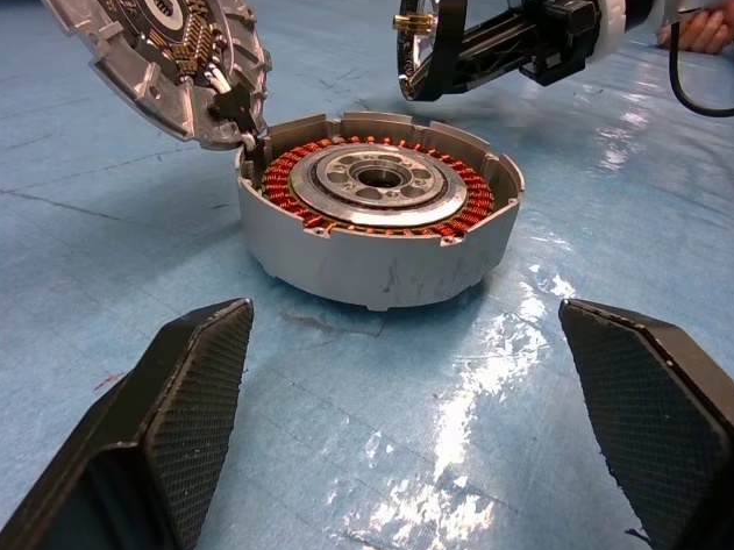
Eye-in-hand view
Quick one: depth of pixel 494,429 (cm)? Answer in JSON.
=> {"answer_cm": 11.3}
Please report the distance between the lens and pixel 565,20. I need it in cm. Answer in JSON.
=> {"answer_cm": 23.9}
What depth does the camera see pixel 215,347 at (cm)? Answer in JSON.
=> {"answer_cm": 8.3}
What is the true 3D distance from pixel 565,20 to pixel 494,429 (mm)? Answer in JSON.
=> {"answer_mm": 226}
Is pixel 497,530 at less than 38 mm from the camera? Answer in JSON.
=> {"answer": false}
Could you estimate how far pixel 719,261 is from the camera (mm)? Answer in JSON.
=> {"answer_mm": 187}
